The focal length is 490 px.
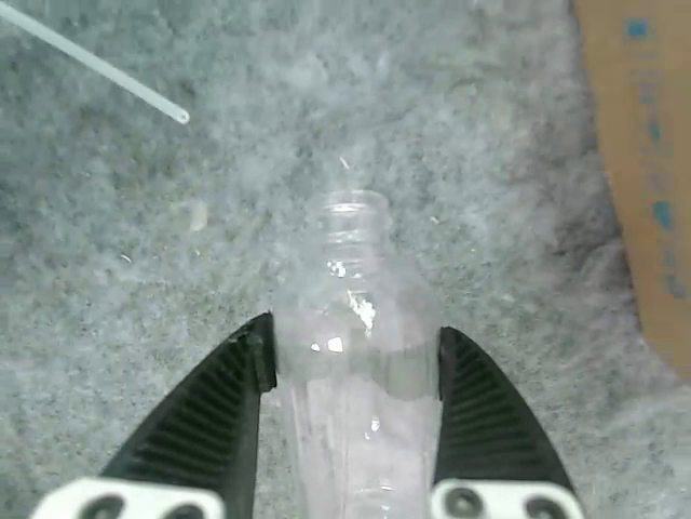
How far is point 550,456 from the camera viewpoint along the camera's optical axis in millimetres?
85

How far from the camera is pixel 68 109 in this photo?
13.7 cm

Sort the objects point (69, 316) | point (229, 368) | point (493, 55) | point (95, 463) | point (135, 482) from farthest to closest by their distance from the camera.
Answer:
point (95, 463) → point (69, 316) → point (493, 55) → point (229, 368) → point (135, 482)

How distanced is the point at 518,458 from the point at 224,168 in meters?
0.109

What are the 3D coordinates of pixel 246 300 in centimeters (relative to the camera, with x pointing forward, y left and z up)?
(16.0, 3.6, -1.3)

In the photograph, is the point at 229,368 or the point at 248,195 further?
the point at 248,195

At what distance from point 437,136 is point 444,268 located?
0.141 ft

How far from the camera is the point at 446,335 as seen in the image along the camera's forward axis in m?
0.130

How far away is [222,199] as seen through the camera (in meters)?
0.147

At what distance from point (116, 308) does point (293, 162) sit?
77mm

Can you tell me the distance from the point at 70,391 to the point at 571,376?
0.180 metres

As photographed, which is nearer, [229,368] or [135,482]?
[135,482]

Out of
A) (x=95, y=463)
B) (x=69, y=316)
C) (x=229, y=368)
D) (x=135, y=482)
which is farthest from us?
(x=95, y=463)

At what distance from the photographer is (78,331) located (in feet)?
0.537

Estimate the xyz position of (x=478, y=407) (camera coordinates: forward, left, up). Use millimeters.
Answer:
(100, -25, -30)

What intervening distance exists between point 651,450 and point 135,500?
198 millimetres

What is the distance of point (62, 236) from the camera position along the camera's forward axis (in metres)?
0.152

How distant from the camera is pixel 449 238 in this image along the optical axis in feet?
0.515

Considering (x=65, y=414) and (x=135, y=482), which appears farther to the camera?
(x=65, y=414)

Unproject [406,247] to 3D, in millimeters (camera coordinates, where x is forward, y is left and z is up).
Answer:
(157, -16, 4)

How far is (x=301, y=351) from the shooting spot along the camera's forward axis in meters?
0.139

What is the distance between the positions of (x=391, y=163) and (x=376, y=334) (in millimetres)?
51

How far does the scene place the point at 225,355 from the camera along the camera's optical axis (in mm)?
112
